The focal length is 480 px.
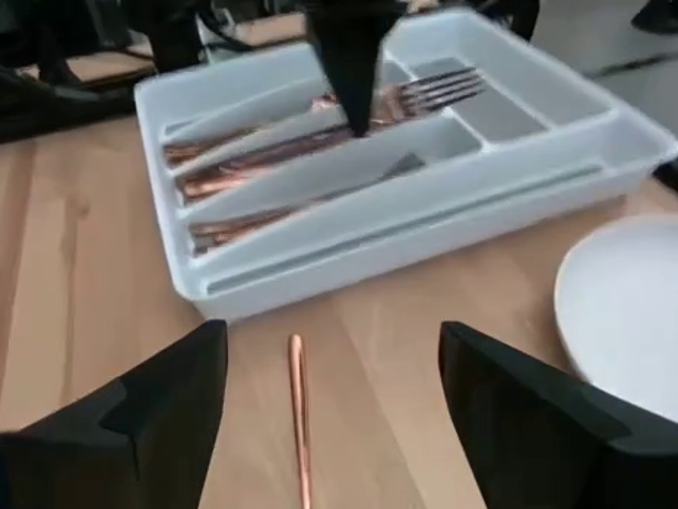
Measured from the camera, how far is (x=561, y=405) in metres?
0.07

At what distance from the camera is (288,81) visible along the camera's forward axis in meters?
0.50

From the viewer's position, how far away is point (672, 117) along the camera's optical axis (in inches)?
78.69

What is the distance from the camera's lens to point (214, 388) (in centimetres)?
8.9

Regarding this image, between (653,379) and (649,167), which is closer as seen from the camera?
(653,379)

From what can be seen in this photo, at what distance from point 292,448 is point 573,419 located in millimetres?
230

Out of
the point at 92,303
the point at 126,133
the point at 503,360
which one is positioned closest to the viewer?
the point at 503,360

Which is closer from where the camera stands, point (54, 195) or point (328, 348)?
point (328, 348)

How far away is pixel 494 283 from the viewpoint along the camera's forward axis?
0.35 m

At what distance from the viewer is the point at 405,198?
0.37 meters

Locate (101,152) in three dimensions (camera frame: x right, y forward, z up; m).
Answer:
(-0.248, 0.471, 0.106)

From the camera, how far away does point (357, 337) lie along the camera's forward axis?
32.1 centimetres

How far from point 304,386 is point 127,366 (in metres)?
0.12

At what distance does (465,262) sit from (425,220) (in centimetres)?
4.7

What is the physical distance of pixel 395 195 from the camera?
0.36m

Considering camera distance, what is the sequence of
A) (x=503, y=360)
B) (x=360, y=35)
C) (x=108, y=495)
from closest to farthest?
1. (x=108, y=495)
2. (x=503, y=360)
3. (x=360, y=35)

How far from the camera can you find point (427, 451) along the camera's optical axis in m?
0.27

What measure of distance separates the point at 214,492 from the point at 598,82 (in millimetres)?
2460

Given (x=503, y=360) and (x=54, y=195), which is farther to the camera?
(x=54, y=195)

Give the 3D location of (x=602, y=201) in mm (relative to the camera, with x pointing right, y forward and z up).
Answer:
(210, 400, 43)

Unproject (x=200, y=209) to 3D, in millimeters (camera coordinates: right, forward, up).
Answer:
(-112, 374, 36)

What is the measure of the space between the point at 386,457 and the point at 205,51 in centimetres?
46.1

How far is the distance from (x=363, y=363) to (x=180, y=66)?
389 mm
